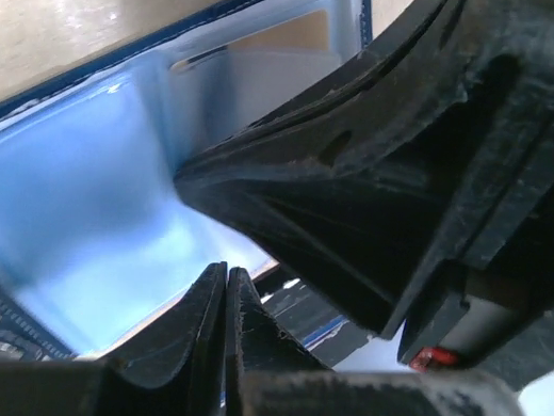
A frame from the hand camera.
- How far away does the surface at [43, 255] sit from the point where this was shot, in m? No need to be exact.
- In camera coordinates, the surface at [43, 255] has a depth of 0.14 m.
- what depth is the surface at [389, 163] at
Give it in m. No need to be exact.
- Relative to the camera, the surface at [389, 163] sits at a depth of 0.09 m.
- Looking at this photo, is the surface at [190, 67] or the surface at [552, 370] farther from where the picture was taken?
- Between the surface at [190, 67] and the surface at [552, 370], the greater distance from the camera belongs to the surface at [190, 67].
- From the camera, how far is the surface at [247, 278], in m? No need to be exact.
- The surface at [247, 278] sits 0.13 m from the camera.
